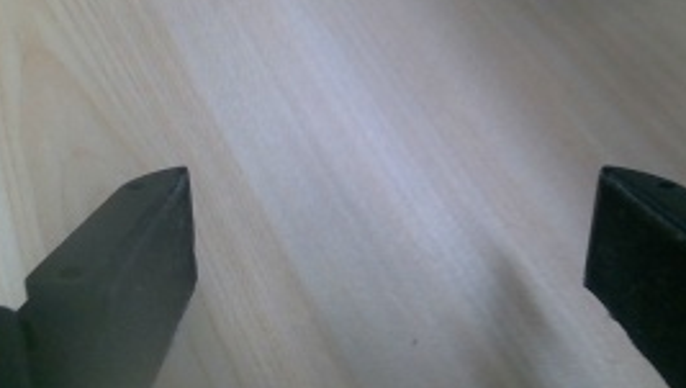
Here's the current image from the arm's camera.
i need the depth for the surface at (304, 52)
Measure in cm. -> Roughly 15.4 centimetres from the viewpoint.
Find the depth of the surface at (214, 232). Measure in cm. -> I'd say 13.9 centimetres.
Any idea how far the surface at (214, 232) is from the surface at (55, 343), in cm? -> 7.2 centimetres or so.
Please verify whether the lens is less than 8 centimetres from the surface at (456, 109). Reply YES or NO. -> NO
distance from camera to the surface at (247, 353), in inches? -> Looks like 5.1 inches.
